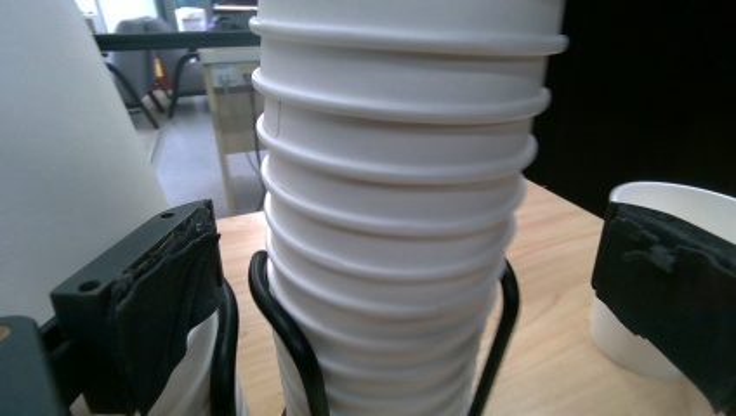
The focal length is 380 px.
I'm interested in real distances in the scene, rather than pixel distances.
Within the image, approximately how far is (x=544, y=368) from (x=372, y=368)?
190mm

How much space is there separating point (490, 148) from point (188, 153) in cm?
259.6

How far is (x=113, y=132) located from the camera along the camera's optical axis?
86 millimetres

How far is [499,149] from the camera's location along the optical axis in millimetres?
93

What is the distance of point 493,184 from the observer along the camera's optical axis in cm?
9.8

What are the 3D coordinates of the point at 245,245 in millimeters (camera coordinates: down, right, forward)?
(38, -124, 383)

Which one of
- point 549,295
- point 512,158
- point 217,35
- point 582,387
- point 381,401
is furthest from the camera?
point 217,35

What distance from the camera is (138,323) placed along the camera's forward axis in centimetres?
6.3

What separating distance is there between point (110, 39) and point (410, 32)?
1.085 meters

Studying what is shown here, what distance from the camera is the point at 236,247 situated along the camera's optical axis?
1.250ft

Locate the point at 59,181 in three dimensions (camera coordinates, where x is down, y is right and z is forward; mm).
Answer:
(-5, -60, 73)

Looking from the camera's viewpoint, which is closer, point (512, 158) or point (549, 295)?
point (512, 158)

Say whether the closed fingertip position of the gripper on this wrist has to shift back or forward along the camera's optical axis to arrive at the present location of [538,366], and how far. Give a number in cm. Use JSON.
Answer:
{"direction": "forward", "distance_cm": 14.4}

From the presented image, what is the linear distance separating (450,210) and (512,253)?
308mm

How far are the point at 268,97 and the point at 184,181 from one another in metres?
2.154

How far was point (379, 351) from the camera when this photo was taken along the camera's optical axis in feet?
0.371

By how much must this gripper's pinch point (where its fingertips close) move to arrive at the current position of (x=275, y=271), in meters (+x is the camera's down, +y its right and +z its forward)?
(0.012, -0.038, 0.004)

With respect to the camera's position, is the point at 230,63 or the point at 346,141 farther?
the point at 230,63

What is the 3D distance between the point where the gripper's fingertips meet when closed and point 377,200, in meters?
0.024

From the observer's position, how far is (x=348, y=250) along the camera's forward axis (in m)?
0.101

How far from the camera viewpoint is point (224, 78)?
1.355 m

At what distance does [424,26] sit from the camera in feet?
0.242

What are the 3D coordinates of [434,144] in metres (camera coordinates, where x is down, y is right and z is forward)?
(-0.015, 0.015, 0.086)

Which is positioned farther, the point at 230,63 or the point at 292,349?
the point at 230,63

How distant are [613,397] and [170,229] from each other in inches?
10.95

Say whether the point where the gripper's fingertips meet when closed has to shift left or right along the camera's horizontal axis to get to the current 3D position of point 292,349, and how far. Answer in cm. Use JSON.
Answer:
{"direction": "left", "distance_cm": 3.3}

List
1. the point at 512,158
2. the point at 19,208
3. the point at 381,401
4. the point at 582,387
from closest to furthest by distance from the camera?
the point at 19,208 → the point at 512,158 → the point at 381,401 → the point at 582,387
